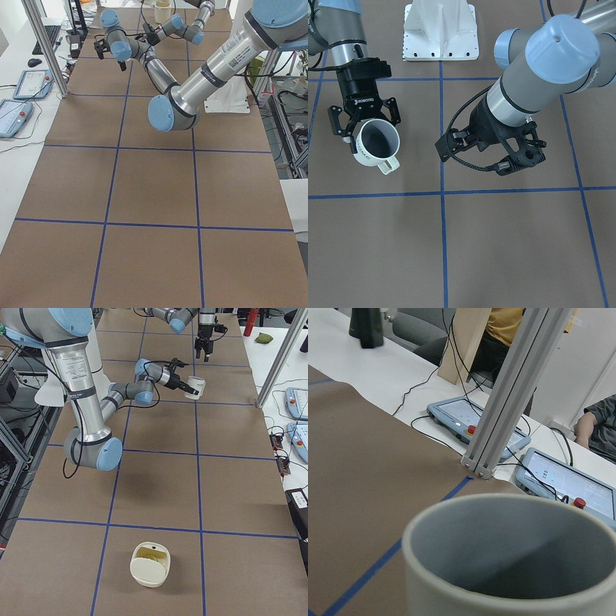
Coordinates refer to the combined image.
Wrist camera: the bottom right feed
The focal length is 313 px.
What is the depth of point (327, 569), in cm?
36.2
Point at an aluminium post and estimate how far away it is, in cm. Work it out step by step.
Location: (516, 389)
Endpoints: (497, 378), (531, 395)
Apparent size = sqrt((531 - 497)**2 + (395 - 378)**2) = 38 px
Actual size ~ 6.3 cm
Depth = focal length * actual size / apparent size = 313 * 6.3 / 38 = 51.9 cm
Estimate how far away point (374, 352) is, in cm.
122.0
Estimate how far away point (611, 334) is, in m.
2.096
